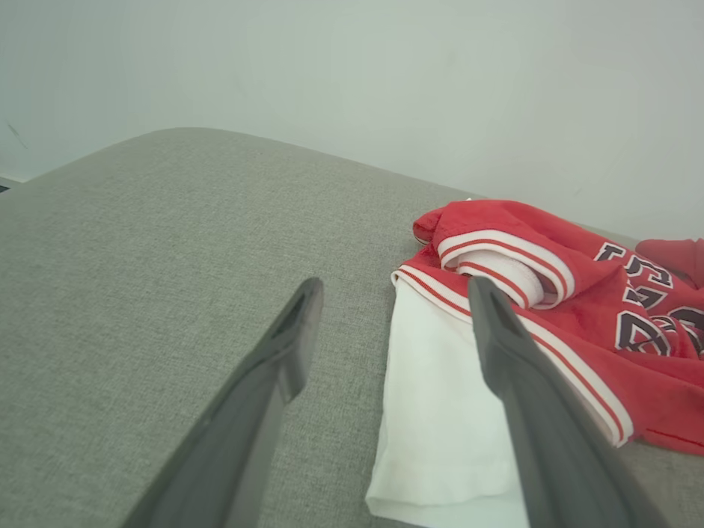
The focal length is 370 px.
Tell me the distance between the surface at (114, 437) and the surface at (542, 256). I need it in inches. Answer in a sentence.
The vector from the surface at (114, 437) to the surface at (542, 256) has a length of 9.6 inches.
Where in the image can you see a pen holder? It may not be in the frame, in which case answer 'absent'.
absent
Locate any garment with one point. It may not be in the frame, in which case answer 'absent'.
(585, 322)
